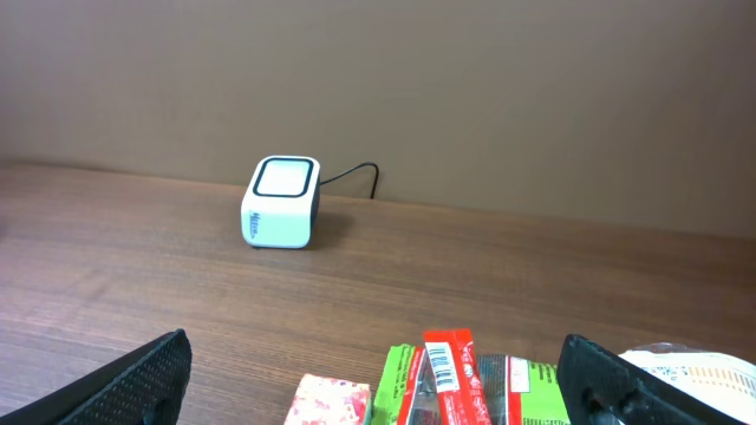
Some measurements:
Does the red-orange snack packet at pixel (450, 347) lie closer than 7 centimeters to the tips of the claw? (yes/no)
No.
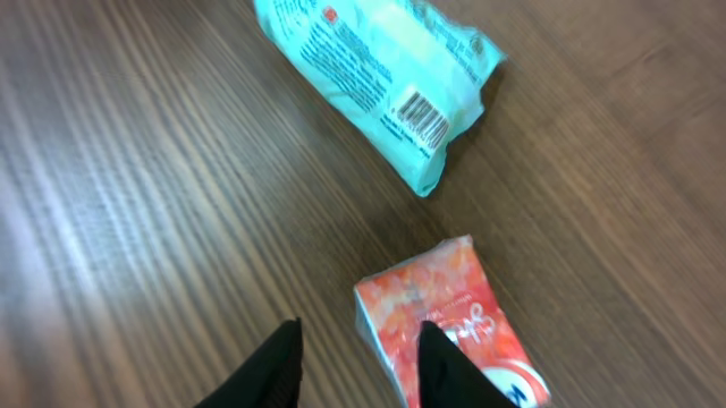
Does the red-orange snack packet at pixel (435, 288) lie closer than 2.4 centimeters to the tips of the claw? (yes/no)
No.
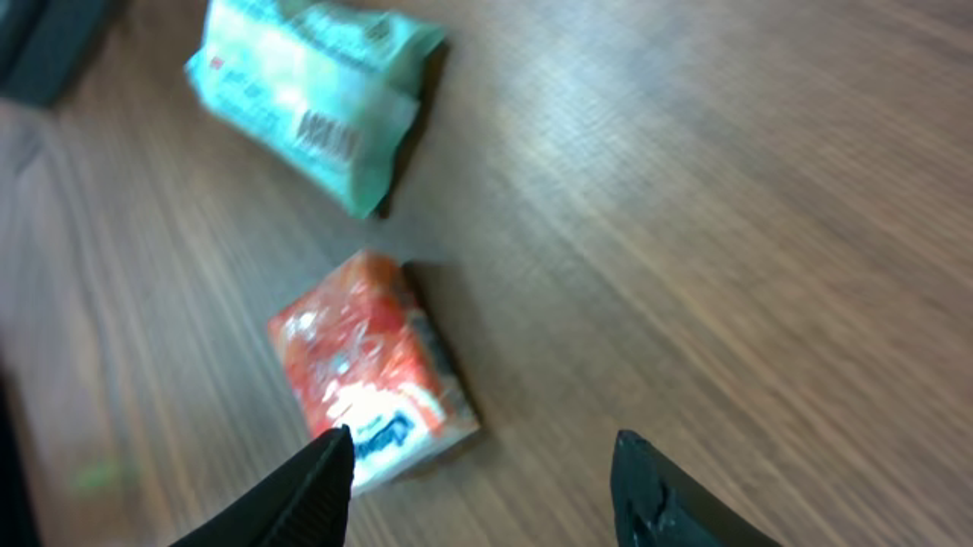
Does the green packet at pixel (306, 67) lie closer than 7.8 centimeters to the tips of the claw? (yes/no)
No.
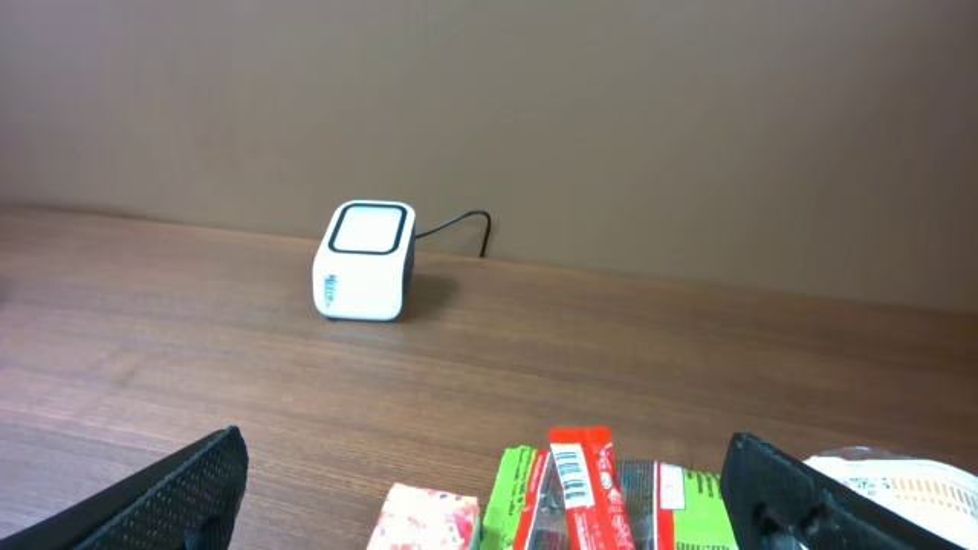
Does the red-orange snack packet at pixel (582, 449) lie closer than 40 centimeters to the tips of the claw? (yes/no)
Yes.
